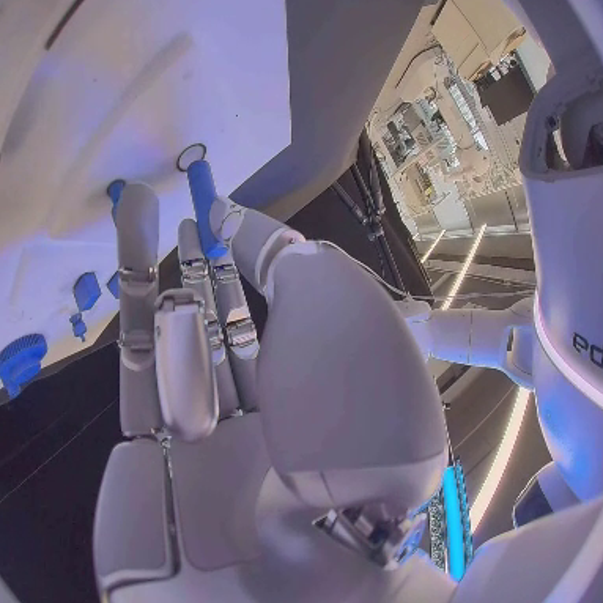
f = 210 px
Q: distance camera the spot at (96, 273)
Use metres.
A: ~0.120 metres.
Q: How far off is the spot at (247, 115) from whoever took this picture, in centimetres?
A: ~12.2 centimetres.
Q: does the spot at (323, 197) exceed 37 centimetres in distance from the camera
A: Yes.
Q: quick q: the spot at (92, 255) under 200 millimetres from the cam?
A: Yes.
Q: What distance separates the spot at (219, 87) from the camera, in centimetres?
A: ~8.5 centimetres.
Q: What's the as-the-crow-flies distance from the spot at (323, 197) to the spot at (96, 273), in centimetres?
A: ~61.8 centimetres.
